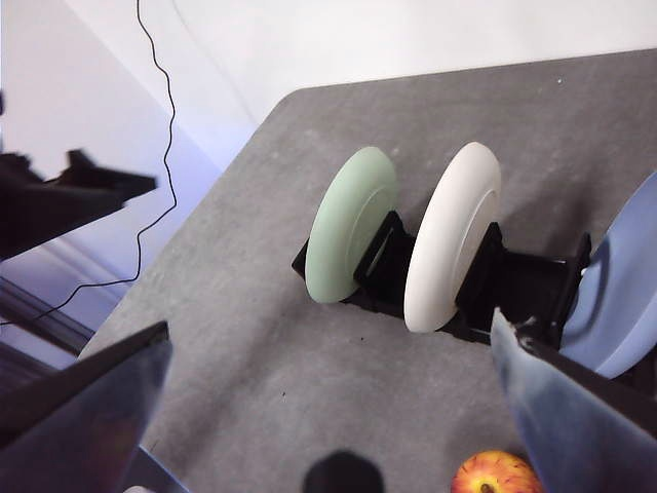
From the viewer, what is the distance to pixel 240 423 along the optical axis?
0.589 metres

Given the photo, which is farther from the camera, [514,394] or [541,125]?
[541,125]

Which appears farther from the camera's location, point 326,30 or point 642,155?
point 326,30

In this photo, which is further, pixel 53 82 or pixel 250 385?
pixel 53 82

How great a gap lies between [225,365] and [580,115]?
60.1cm

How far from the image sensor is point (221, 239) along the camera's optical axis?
2.871 ft

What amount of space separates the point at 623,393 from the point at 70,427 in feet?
0.350

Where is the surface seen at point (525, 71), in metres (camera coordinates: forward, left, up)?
(0.742, -0.300, 0.277)

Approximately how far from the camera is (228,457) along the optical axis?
22.35 inches

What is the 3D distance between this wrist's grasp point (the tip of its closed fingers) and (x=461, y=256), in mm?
310

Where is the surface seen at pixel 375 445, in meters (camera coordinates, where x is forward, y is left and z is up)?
(0.488, -0.040, -0.211)

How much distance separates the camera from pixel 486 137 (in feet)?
2.275

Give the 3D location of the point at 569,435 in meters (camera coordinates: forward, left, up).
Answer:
(0.098, -0.049, -0.040)

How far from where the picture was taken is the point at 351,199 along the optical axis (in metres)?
0.481

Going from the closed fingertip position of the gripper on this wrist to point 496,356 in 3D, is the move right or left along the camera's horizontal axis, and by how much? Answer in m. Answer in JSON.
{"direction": "right", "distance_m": 0.046}

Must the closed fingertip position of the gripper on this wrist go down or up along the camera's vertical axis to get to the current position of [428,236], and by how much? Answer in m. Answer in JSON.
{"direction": "up", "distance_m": 0.033}

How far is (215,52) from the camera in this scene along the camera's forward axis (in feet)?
3.770

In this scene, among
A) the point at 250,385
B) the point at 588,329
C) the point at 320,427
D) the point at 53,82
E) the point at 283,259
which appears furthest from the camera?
the point at 53,82

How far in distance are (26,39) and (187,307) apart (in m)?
0.831

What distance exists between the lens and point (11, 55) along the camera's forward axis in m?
1.101

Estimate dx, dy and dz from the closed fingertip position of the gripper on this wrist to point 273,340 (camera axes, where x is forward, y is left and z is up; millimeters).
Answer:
(517, 89, -109)

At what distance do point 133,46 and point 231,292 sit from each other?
822 mm

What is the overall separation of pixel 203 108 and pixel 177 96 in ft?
0.269

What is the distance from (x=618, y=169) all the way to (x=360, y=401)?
40.6 cm

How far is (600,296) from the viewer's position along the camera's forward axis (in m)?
0.455

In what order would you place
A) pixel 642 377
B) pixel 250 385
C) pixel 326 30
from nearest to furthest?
pixel 642 377, pixel 250 385, pixel 326 30

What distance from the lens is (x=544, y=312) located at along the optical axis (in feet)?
1.586
